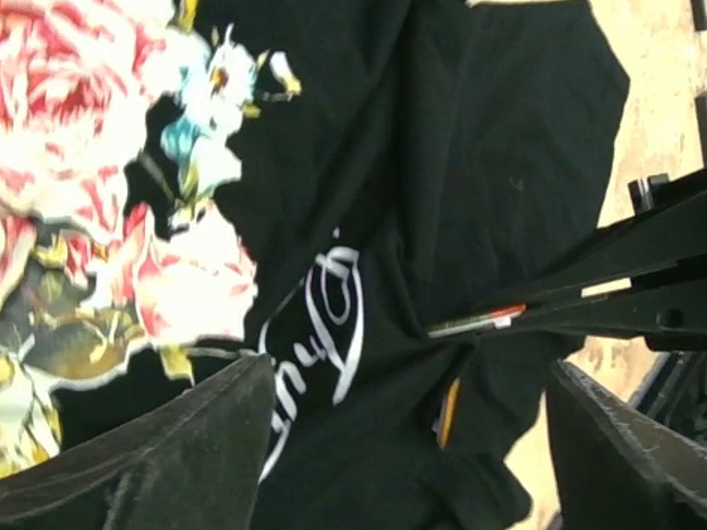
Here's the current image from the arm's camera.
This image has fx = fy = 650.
### How far away does pixel (x=650, y=160) sit from the point where this was shot (mm)?
503mm

### Pixel (x=665, y=74) vs pixel (x=403, y=114): is the first one nearer the camera?
no

### In this image, which is closer: pixel (x=637, y=345) or pixel (x=686, y=523)?
pixel (x=686, y=523)

### Can you estimate how far pixel (x=665, y=74) is from pixel (x=637, y=345) (mm)?
235mm

### Can you tell if pixel (x=415, y=463) is more than 200mm away from the camera?
yes

### how far is it pixel (x=686, y=523) to pixel (x=336, y=0)
In mm, please.
264mm

